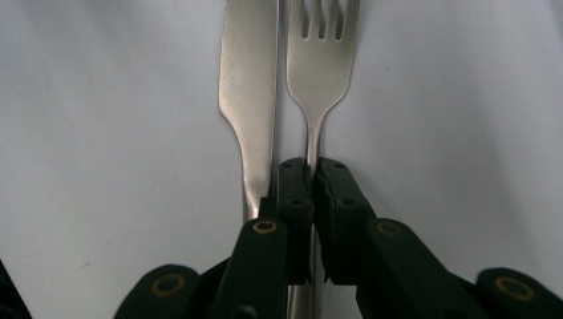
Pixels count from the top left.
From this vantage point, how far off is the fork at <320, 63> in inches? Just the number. 4.1
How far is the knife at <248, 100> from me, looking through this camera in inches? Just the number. 4.2
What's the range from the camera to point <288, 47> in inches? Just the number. 4.1
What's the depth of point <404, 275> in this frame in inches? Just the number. 2.1
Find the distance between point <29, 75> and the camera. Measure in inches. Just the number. 4.3
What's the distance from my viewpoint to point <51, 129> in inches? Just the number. 4.4
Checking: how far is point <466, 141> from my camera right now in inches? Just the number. 4.1
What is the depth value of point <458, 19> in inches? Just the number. 4.0
